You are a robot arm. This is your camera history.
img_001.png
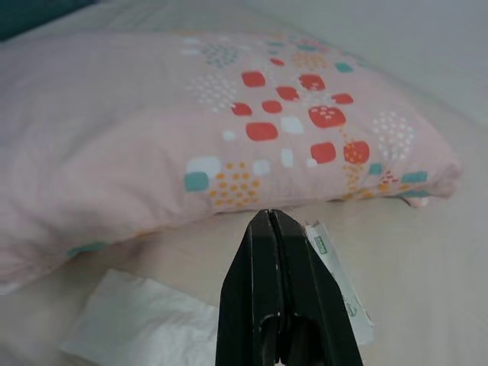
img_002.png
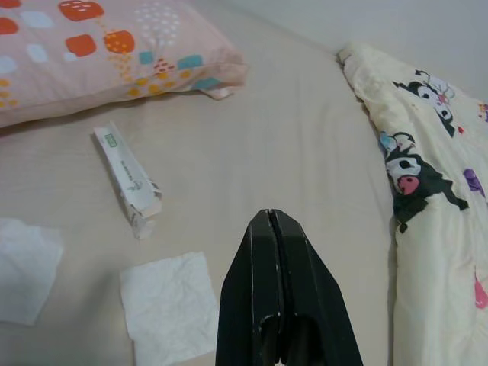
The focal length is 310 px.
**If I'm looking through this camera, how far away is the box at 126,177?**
Somewhere near 35.6 centimetres.

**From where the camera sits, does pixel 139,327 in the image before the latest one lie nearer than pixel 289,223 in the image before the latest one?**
no

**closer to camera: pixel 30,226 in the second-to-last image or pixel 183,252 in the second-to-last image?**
Pixel 30,226 in the second-to-last image, it seems.

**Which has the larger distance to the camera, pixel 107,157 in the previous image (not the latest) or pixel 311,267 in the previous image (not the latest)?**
It's pixel 107,157 in the previous image (not the latest).

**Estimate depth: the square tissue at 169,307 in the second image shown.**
Estimated at 32.2 centimetres.

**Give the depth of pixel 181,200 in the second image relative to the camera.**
It's about 39.2 centimetres away.

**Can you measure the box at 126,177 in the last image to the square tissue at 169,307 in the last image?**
Somewhere around 15.3 centimetres.

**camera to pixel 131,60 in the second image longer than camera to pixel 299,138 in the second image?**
no

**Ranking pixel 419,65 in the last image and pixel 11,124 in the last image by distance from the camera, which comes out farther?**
Pixel 419,65 in the last image.

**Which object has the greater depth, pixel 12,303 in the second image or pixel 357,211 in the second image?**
Pixel 357,211 in the second image is farther.

